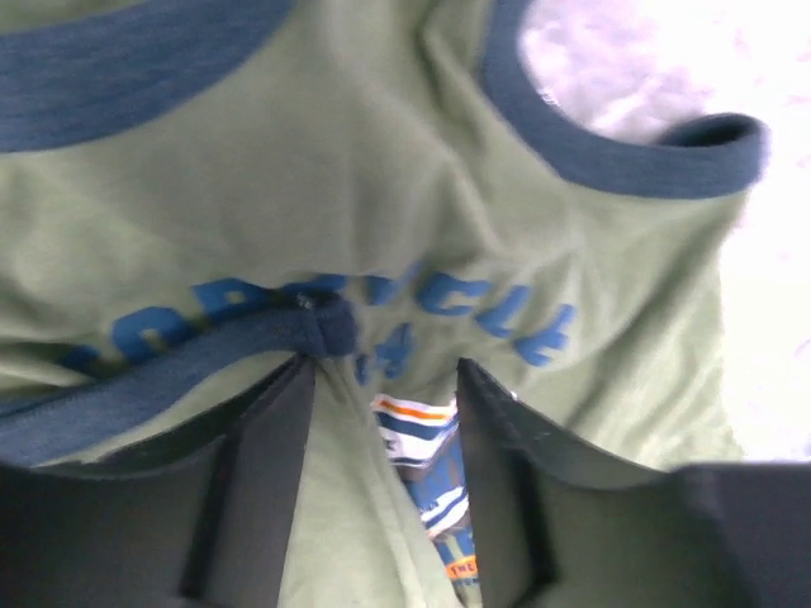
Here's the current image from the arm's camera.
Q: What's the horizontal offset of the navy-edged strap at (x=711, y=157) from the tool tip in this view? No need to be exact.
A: 0.10 metres to the right
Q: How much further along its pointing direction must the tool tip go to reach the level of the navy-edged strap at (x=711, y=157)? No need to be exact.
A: Approximately 0.05 metres
